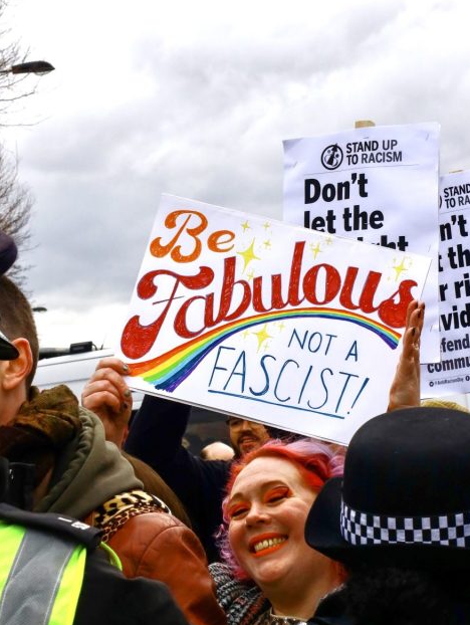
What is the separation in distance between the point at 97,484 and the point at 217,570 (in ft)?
2.02

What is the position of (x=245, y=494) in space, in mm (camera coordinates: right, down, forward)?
(28, 477, 3118)

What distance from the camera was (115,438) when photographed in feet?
12.8

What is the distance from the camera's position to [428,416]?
2103 mm

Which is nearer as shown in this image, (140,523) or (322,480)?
(140,523)

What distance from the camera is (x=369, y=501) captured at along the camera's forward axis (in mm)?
2005

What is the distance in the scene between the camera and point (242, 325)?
3.80m

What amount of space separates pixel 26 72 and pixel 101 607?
15.5 m

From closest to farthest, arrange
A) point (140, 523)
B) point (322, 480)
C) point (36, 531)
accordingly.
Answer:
1. point (36, 531)
2. point (140, 523)
3. point (322, 480)

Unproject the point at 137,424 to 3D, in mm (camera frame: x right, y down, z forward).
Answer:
(-328, 375, 3994)

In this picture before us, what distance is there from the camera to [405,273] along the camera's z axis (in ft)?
12.2

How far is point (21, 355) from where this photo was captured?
97.5 inches

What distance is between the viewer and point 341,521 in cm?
209

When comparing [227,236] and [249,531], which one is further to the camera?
[227,236]

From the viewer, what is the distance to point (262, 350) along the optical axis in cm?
373

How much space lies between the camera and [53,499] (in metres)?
2.81

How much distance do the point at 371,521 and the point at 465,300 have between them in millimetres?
2645

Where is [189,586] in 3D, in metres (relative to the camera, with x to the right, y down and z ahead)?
(-0.10, 0.60, 2.62)

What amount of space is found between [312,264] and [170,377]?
0.58m

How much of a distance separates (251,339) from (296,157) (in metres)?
1.07

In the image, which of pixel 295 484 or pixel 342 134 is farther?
pixel 342 134

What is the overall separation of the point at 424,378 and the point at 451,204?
2.27 feet

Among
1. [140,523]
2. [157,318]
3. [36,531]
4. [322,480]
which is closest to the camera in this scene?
[36,531]
